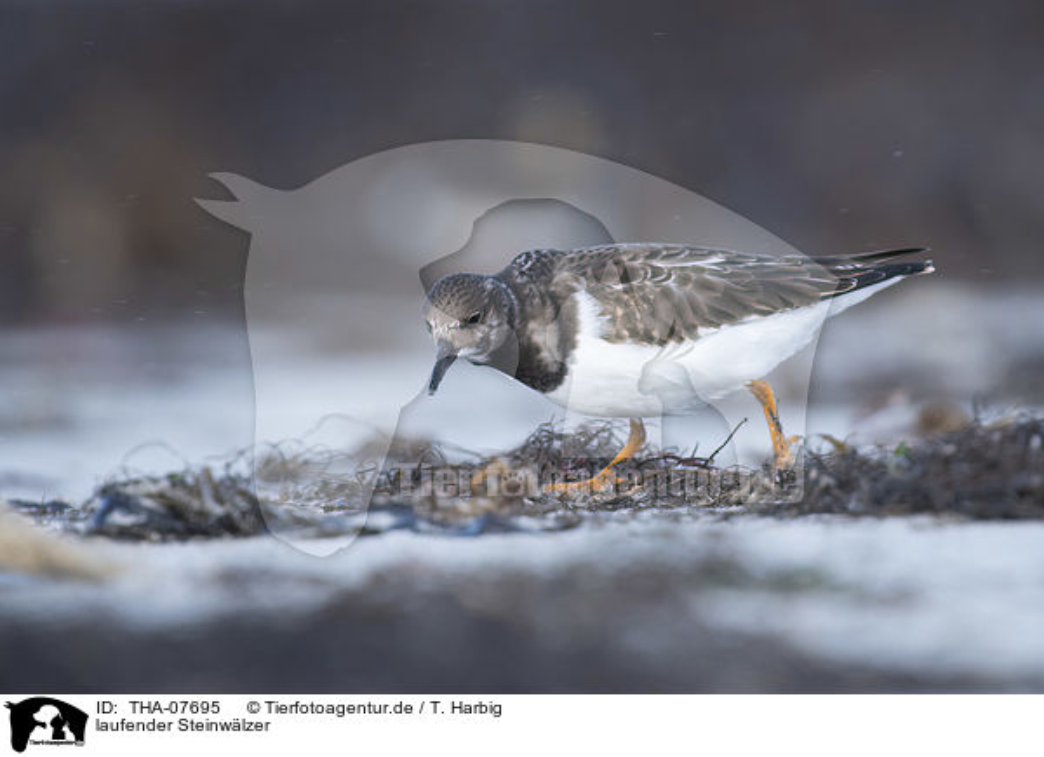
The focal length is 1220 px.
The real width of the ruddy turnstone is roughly 0.084 metres.
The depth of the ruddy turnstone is 0.496 metres.
